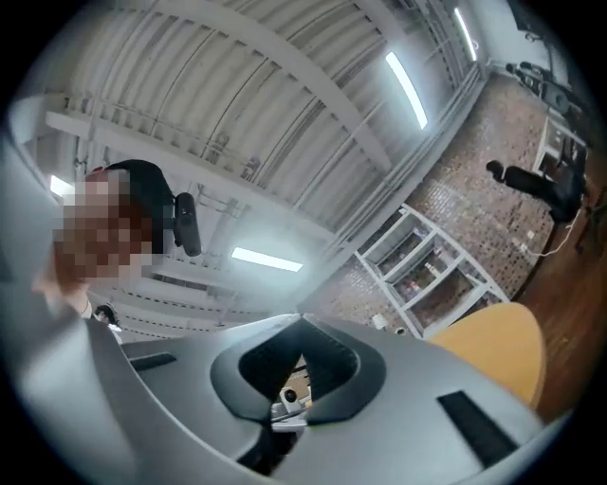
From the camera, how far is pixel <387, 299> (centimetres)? 194.4 cm
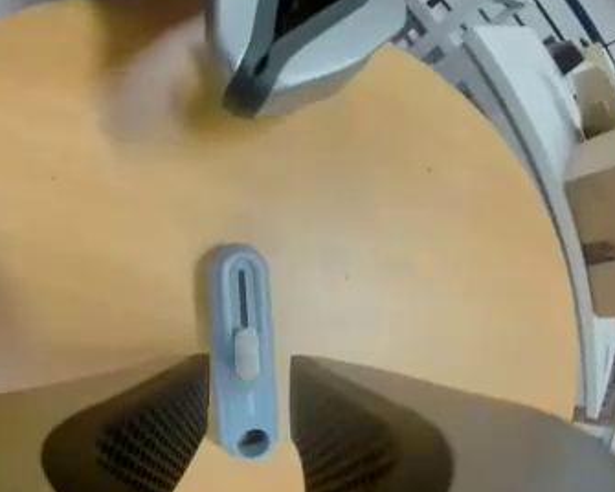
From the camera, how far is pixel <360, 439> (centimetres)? 8.0 cm
